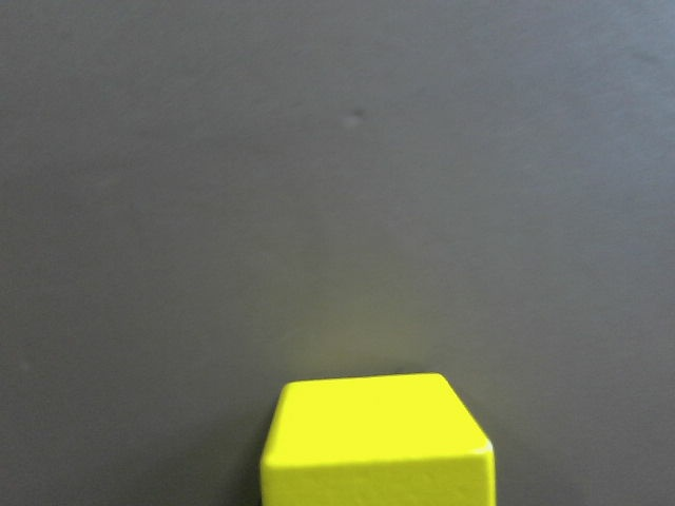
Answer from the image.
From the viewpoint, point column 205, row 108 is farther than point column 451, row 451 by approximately 4.5 centimetres.
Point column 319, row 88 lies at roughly 14.9 centimetres from the camera.
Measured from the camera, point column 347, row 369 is 15.6 centimetres away.
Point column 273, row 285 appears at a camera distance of 15.3 centimetres.
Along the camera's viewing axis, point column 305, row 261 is 15.3 centimetres out.
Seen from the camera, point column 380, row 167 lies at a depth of 15.2 centimetres.
